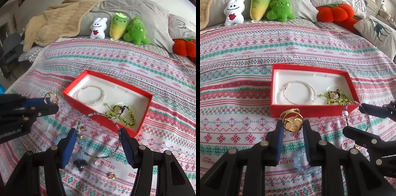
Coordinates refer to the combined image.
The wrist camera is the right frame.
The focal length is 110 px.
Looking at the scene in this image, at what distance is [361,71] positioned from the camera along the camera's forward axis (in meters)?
0.357

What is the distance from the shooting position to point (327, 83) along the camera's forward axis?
0.764 feet

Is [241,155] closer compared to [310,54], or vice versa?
[241,155]

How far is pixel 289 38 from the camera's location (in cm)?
33.2

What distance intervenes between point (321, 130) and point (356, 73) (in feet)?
0.853

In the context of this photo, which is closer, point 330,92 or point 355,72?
point 330,92

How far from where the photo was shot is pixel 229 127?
0.525 feet

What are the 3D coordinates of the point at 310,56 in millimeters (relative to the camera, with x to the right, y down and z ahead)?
(41, -139, 330)

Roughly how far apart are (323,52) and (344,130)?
0.312 metres

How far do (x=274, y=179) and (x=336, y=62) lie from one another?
0.389 meters

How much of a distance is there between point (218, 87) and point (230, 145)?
0.471ft

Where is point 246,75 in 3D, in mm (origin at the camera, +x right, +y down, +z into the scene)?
(-120, -52, 225)

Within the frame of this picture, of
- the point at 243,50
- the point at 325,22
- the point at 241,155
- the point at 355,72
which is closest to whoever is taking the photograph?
the point at 241,155

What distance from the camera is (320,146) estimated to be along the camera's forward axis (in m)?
0.076

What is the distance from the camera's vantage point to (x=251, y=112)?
191 mm

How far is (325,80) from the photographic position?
0.236 metres

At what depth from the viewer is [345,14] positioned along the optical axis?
1.723 ft
